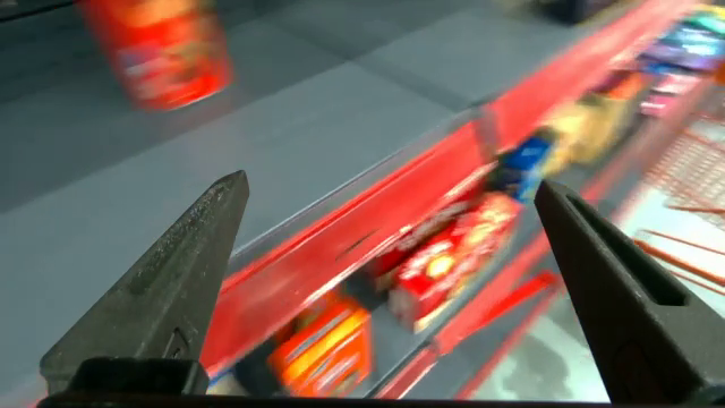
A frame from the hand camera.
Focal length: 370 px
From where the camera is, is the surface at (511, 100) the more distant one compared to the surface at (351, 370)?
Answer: no
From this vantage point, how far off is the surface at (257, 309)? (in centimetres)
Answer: 21.0 centimeters
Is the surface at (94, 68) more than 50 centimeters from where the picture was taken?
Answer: no
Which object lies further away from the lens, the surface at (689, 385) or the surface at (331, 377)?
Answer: the surface at (331, 377)
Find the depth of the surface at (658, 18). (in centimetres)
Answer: 41.4 centimeters
